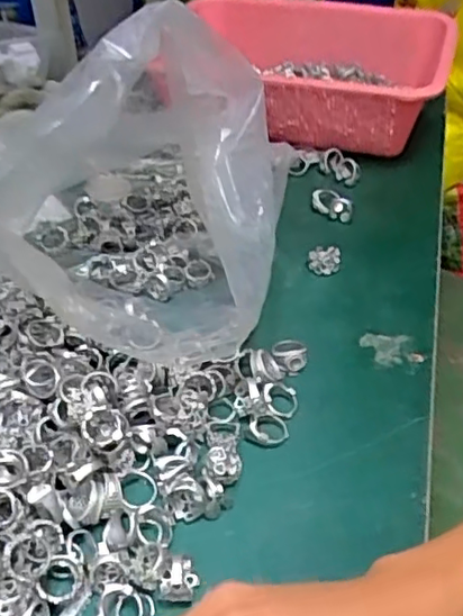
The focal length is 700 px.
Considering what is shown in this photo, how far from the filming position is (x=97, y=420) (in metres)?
0.388

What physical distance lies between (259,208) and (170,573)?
23.8cm

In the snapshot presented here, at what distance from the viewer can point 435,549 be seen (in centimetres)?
30.8

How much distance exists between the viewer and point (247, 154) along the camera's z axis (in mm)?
468

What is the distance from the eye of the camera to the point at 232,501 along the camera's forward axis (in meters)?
0.396

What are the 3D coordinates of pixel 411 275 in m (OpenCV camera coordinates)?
(0.146, -0.025, 0.564)

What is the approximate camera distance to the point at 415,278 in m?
0.562

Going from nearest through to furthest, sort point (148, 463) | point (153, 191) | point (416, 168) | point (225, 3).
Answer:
point (148, 463) < point (153, 191) < point (416, 168) < point (225, 3)

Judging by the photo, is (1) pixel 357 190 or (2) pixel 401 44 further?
(2) pixel 401 44

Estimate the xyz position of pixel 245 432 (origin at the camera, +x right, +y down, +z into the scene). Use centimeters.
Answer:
(0.9, 7.9, 43.5)

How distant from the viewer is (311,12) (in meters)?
0.807

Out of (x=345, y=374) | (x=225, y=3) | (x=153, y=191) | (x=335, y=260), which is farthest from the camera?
(x=225, y=3)

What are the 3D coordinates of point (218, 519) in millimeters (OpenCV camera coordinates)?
(-7, 121, 389)

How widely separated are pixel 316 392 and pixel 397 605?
204 mm

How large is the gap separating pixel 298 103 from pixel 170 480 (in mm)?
451

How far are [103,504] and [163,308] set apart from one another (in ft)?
0.600

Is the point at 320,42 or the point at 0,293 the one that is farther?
the point at 320,42

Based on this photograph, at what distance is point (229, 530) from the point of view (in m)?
0.384

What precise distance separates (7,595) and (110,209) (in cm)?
37.0

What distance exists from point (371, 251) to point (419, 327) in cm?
10.3

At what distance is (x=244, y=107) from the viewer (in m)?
0.469

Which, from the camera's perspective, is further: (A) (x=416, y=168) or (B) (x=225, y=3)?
(B) (x=225, y=3)

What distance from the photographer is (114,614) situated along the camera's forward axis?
0.343 meters
